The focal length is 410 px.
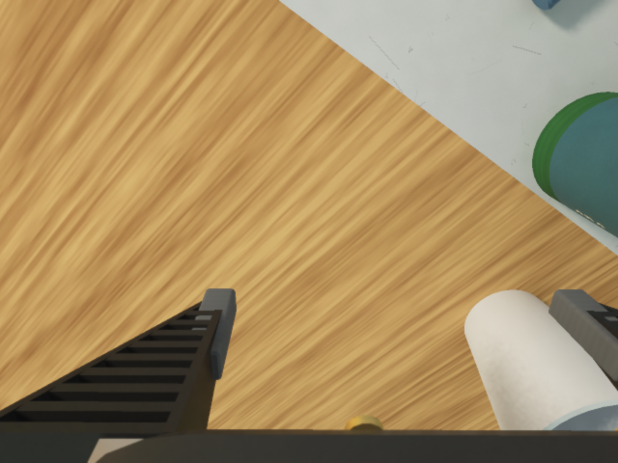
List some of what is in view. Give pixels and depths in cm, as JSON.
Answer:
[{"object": "cup", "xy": [538, 368], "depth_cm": 17.7}]

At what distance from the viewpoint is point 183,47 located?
17.7 cm

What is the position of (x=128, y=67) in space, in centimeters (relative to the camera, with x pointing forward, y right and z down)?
(17.9, -8.1, -7.4)

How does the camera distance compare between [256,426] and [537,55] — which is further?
[256,426]

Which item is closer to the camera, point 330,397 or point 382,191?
point 382,191

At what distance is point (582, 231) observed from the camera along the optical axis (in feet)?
0.720

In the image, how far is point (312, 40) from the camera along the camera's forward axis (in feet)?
0.581

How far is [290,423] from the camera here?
276mm

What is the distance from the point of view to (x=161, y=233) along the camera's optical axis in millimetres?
214

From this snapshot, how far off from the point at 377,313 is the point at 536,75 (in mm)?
143

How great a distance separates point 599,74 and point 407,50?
8.7cm

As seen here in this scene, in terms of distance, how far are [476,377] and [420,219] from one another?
119 millimetres

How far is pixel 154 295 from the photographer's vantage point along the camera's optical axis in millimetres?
231

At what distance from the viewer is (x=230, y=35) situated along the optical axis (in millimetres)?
175

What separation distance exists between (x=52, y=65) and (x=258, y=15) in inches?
3.75

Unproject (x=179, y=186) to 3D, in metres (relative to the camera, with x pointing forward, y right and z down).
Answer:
(0.204, -0.066, -0.023)

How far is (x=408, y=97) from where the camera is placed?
0.188m
